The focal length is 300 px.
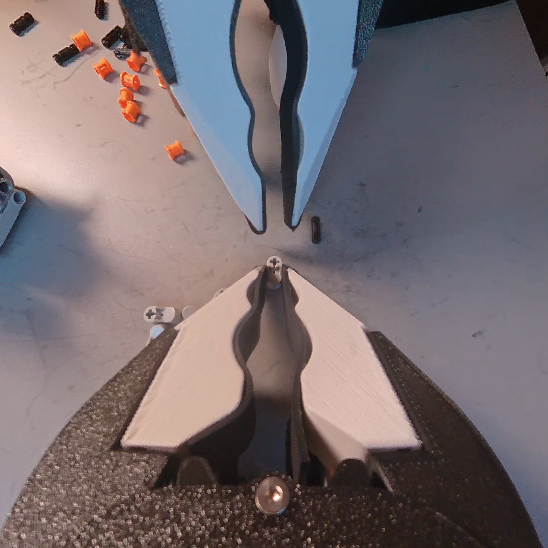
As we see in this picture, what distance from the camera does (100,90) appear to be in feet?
0.630

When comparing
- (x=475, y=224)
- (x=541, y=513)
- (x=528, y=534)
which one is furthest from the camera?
(x=475, y=224)

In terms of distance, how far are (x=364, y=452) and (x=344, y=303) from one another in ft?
0.318

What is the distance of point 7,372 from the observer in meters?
0.136

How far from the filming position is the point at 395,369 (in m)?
0.080

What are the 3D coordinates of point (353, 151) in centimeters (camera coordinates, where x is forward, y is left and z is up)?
(18.3, -4.7, 6.9)

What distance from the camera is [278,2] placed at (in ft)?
0.363

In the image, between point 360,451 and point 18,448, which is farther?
point 18,448

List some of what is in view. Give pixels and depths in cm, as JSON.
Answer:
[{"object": "small black pin", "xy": [315, 228], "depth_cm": 16.3}]

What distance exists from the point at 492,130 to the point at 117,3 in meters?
0.249

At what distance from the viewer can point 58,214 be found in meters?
0.164

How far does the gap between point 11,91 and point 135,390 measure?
21.2 centimetres

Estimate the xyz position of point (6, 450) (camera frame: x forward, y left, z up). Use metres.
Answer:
(0.125, 0.117, -0.078)

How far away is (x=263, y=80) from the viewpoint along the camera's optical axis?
0.199m

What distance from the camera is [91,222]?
0.536 ft

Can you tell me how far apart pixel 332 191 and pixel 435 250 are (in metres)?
0.065

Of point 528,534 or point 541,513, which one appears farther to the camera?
point 541,513

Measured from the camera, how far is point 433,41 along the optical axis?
212 millimetres
